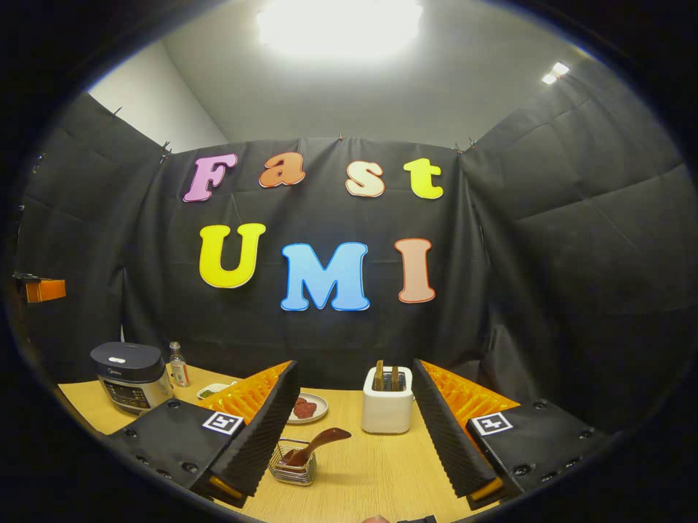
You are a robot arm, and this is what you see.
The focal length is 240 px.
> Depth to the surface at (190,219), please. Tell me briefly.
It's 98.2 centimeters away.
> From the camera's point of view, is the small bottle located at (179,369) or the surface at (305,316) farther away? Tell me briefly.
I'd go with the surface at (305,316).
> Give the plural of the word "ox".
Oxen
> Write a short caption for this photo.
Gripper facing a table beneath colourful letters
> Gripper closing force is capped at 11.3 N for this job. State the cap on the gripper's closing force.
The gripper's closing force is capped at 11.3 N.
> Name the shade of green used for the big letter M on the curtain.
It's blue, not green.
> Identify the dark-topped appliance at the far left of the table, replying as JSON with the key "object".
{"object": "rice cooker"}
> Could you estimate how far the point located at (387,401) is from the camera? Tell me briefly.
The depth is 40.9 centimeters.
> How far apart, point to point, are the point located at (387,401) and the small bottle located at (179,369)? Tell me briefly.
roughly 67.3 centimeters
